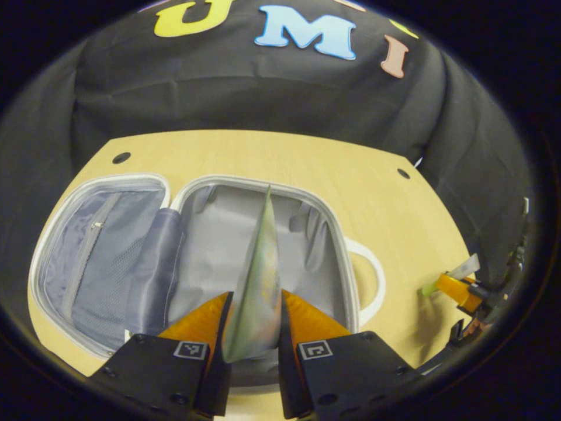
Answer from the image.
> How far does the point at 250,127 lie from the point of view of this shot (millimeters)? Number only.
762
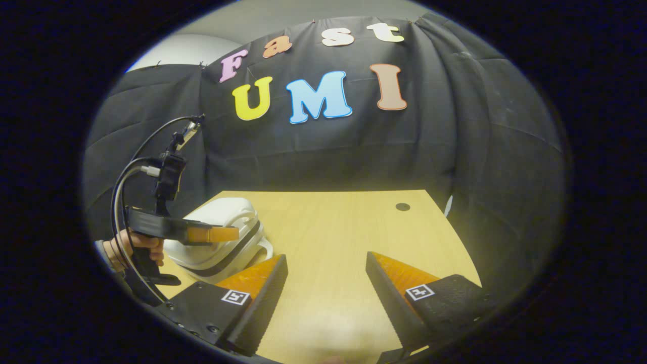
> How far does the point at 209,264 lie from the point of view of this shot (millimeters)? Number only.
218
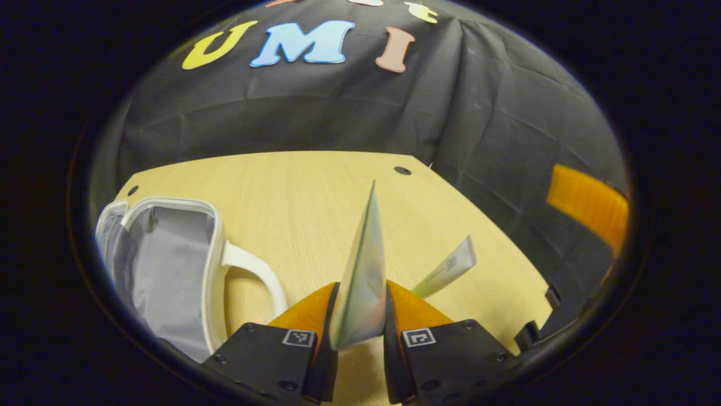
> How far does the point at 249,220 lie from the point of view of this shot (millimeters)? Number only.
296
